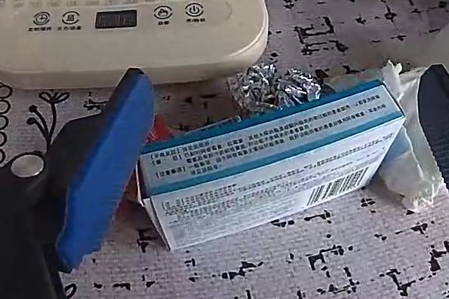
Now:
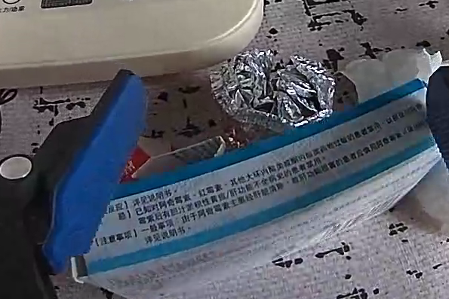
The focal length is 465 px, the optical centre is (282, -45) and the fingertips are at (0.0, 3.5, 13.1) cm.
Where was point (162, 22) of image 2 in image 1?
[191, 42]
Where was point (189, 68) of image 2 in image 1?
[211, 77]
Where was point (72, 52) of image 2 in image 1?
[120, 63]
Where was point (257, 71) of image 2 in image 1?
[263, 78]
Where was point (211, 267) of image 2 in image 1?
[223, 224]
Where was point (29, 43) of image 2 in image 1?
[85, 55]
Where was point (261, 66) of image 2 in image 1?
[266, 75]
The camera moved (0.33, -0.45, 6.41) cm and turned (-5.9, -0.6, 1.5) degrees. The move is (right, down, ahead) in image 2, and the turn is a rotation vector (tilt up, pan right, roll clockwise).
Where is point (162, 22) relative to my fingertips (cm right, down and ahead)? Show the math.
Match in image 1: (191, 42)
Lens distortion: small
Corrected for the turn = (191, 42) rotated by (5.9, 0.6, -1.5) degrees = (199, -5)
Parallax in x = 199 − 162 = 37 px
Pixels from centre = 199 − 282 = -83 px
Depth = (focal length × move right − pixels from centre × move ahead) / parallax = (465 × 0.33 − (-83) × 6.41) / 37 = (153.45 − (-532.03)) / 37 = 685.48 / 37 = 18.5 cm
Right of the camera ≈ -4.9 cm
Down from the camera ≈ 2.8 cm
Offset = (right, down, depth) − fingertips = (-4.9, 2.8, 18.5) − (0.0, 3.5, 13.1) = (-4.9, -0.7, 5.4) cm
Would closing now pinch that exact spot? no
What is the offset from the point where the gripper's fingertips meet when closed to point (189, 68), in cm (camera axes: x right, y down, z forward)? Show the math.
Match in image 1: (211, 77)
Lens distortion: small
Corrected for the turn = (211, 77) rotated by (5.9, 0.6, -1.5) degrees = (220, 29)
Parallax in y = 29 − 68 = -39 px
Pixels from centre = 29 − (-45) = 74 px
Depth = (focal length × move down − pixels from centre × move ahead) / parallax = (465 × (-0.45) − 74 × 6.41) / (-39) = (-209.25 − 474.34) / (-39) = -683.59 / (-39) = 17.5 cm
Right of the camera ≈ -3.6 cm
Down from the camera ≈ 4.4 cm
Offset = (right, down, depth) − fingertips = (-3.6, 4.4, 17.5) − (0.0, 3.5, 13.1) = (-3.6, 0.9, 4.4) cm
Would closing now pinch that exact spot? no
